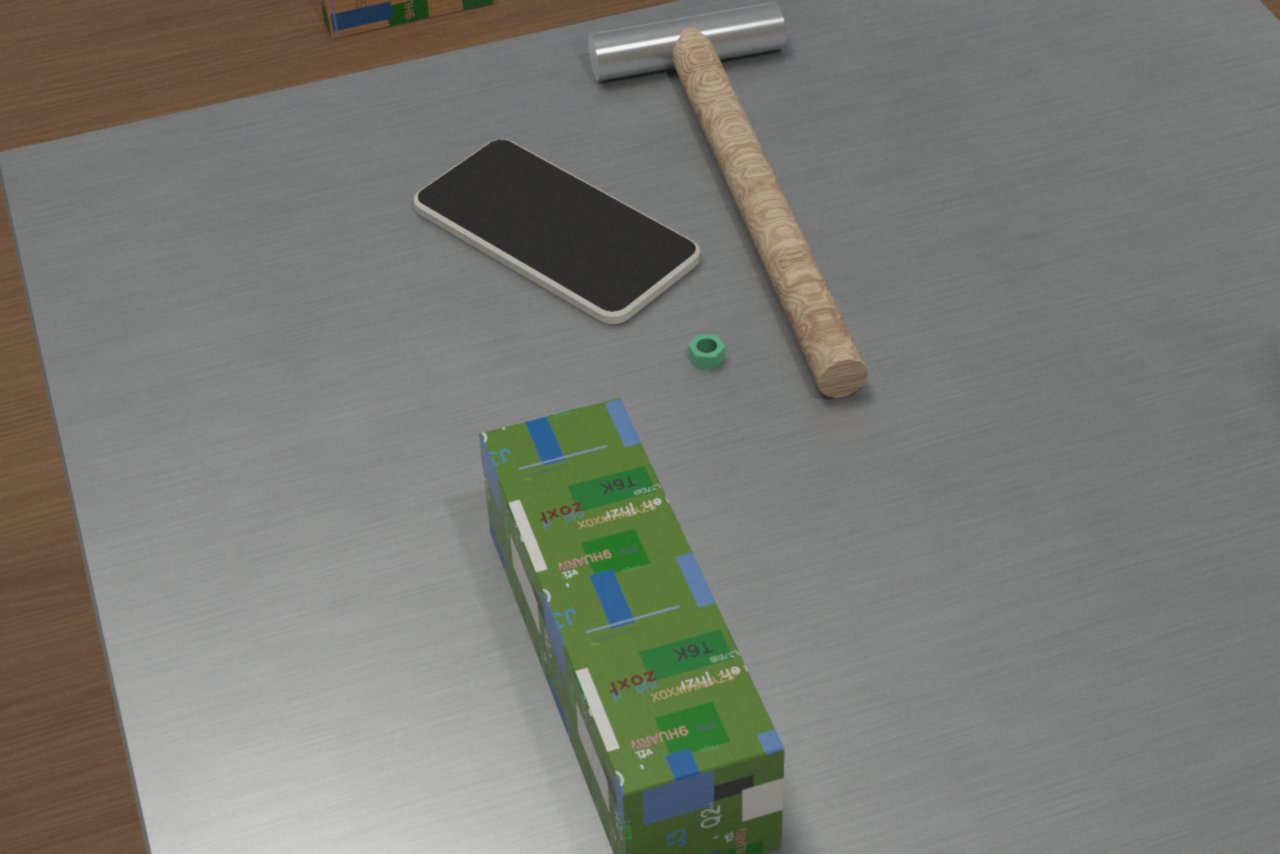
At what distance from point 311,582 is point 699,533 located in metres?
0.179

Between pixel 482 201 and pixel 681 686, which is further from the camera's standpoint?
pixel 482 201

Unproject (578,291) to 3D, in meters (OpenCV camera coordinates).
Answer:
(-0.031, -0.069, 1.115)

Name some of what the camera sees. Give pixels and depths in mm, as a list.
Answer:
- box (631, 639): 879 mm
- nut (706, 345): 1091 mm

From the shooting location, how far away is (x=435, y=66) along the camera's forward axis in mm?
1267

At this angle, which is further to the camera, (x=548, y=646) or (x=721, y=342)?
(x=721, y=342)

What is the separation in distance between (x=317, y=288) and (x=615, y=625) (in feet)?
1.091

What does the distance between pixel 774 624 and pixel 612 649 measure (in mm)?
118

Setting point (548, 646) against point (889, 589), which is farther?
point (889, 589)

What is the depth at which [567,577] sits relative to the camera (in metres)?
0.903

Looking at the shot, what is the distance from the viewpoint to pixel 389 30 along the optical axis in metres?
2.740

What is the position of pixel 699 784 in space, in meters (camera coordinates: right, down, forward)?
(0.023, 0.137, 0.838)

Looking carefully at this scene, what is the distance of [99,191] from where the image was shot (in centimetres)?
119.6

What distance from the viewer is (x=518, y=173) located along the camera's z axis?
1183mm

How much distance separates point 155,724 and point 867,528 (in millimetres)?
330

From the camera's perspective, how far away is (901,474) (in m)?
1.031

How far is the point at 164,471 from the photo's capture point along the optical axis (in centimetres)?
104.6

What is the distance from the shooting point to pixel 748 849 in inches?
34.69
